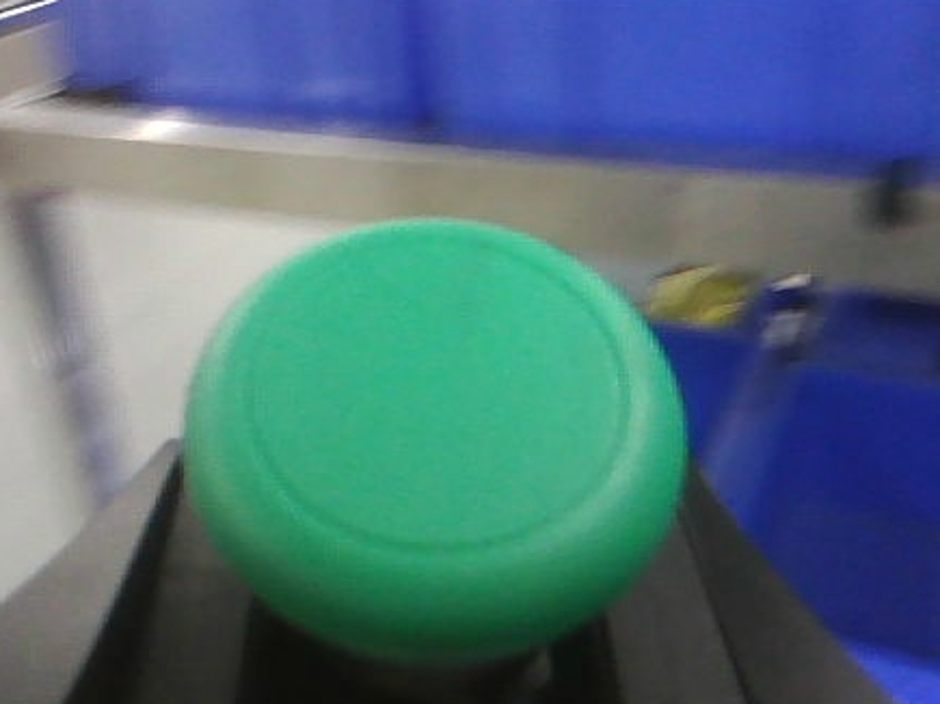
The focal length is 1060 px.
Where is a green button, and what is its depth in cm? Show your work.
Location: (435, 456)
Edge pixels: (186, 441), (683, 441)
Span in the image = 683 - 186 = 497 px
Actual span ≈ 3.7 cm
Distance from the camera = focal length · actual span / span in the image = 1060 · 3.7 / 497 = 7.9 cm
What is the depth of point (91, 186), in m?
0.798
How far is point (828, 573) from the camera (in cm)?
95.5
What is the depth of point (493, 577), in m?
0.070
